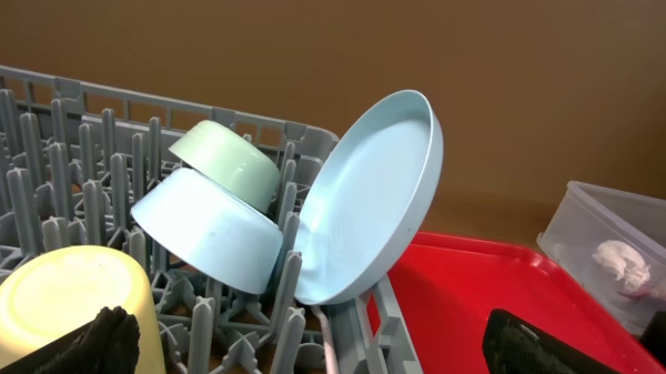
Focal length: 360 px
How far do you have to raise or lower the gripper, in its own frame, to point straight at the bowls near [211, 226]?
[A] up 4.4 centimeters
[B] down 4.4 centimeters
B
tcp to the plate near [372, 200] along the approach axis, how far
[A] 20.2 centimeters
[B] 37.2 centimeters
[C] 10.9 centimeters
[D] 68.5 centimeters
A
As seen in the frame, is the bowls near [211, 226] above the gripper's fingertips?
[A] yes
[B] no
A
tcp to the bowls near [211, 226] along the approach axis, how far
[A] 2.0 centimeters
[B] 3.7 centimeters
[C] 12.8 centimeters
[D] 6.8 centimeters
C
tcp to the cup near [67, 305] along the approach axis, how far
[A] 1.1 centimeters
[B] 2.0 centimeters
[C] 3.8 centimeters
C
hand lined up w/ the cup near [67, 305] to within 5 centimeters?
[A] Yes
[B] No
B
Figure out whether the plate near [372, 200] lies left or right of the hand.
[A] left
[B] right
B
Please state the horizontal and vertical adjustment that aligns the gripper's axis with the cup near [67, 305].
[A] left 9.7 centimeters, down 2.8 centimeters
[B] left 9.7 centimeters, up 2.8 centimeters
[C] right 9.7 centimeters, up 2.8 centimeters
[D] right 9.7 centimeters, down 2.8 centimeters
A
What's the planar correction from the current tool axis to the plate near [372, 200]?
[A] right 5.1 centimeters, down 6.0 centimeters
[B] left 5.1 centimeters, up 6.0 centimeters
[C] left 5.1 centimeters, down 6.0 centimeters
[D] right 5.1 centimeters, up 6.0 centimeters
A
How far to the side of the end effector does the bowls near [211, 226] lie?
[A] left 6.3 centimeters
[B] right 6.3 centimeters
A
